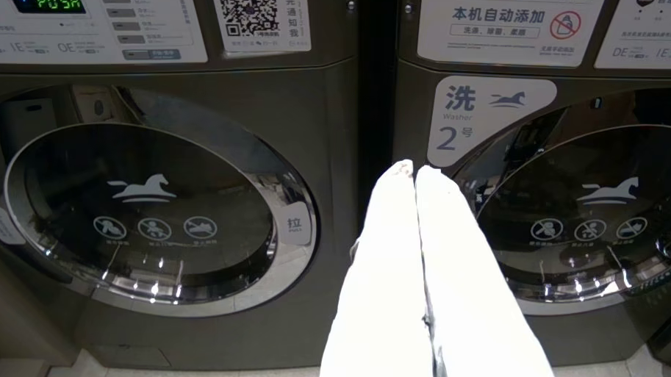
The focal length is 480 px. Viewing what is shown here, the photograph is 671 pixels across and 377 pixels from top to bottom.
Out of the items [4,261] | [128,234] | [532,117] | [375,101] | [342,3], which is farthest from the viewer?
[4,261]

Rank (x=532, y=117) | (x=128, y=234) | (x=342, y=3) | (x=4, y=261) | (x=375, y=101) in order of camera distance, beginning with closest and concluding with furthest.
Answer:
(x=342, y=3), (x=532, y=117), (x=375, y=101), (x=128, y=234), (x=4, y=261)

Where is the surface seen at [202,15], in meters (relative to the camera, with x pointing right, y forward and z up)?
(-0.141, 0.541, 0.185)

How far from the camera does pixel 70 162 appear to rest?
73.7cm

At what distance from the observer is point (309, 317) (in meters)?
1.016

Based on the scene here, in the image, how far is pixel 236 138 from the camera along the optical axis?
67.4 cm

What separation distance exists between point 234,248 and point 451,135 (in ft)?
1.421

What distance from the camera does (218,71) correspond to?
0.592m

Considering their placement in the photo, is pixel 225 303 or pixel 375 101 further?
pixel 225 303

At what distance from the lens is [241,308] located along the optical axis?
0.961 metres

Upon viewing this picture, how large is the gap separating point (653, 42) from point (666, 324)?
85.7cm

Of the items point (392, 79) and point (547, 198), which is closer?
point (392, 79)

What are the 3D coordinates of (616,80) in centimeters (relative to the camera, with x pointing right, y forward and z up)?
(33.8, 56.5, 13.0)

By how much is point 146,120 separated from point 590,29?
21.67 inches

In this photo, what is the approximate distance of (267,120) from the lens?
2.135ft

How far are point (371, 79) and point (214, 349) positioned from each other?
75.7cm

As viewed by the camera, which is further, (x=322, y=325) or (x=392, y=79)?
(x=322, y=325)

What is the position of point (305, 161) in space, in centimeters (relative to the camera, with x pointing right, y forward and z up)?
(-4.1, 70.4, 3.8)

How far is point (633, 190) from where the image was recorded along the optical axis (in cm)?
72.6

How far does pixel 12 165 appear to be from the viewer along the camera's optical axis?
73.2 centimetres

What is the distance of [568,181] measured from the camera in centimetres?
71.3

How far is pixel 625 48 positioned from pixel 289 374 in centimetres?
100.3

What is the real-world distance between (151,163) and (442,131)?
418 mm
